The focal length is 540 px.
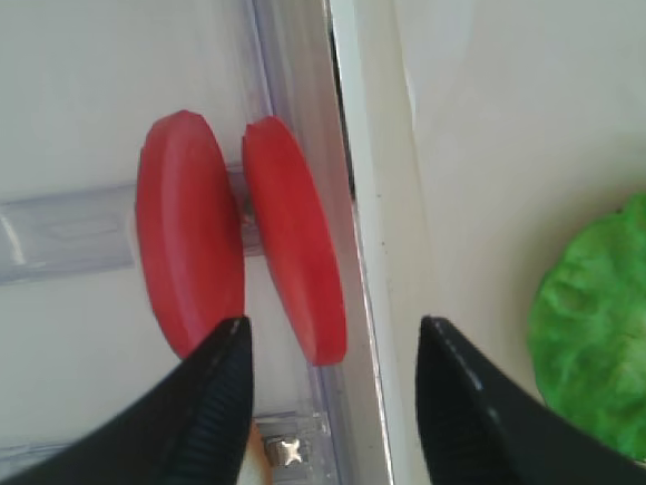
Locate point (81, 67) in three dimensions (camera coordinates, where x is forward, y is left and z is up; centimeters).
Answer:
(20.1, 8.9, 6.5)

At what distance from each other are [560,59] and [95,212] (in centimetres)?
18.7

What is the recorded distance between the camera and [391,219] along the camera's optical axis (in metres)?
0.22

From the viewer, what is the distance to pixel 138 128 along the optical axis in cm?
20.8

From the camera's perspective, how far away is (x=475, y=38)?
0.639 ft

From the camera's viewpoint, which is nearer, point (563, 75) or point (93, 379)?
point (563, 75)

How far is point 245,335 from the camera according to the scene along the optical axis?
0.11 metres

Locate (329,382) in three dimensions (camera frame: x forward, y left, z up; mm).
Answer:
(244, -3, -61)

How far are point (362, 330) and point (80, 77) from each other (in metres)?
0.15

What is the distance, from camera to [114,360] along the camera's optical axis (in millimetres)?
242

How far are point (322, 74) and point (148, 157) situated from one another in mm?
84

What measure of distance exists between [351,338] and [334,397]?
0.03 meters

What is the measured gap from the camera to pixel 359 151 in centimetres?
20.8

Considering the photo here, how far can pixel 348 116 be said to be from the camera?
20.3 centimetres

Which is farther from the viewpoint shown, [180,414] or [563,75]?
[563,75]

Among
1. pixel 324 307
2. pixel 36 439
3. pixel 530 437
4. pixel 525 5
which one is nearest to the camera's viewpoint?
pixel 530 437

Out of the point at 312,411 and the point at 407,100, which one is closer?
the point at 407,100

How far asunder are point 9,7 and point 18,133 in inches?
1.78

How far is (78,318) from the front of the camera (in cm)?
23.5

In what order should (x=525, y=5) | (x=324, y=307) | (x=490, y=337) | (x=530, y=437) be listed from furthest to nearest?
1. (x=490, y=337)
2. (x=525, y=5)
3. (x=324, y=307)
4. (x=530, y=437)

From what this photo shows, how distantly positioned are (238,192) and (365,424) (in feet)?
0.39

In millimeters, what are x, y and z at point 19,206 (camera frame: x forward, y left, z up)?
(219, 120, 14)

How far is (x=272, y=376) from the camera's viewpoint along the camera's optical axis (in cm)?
24.4
